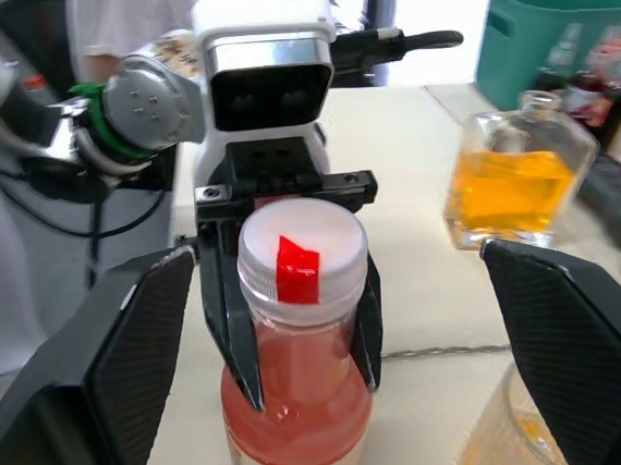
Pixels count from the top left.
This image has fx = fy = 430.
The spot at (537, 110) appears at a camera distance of three hundred forty-seven millimetres.
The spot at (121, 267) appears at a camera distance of seventy-nine millimetres.
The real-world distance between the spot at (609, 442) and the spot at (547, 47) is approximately six hundred thirteen millimetres.
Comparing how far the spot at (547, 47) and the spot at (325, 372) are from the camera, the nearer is the spot at (325, 372).
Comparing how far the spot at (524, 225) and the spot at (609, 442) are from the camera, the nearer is the spot at (609, 442).
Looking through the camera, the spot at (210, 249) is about one hundred sixty millimetres away.
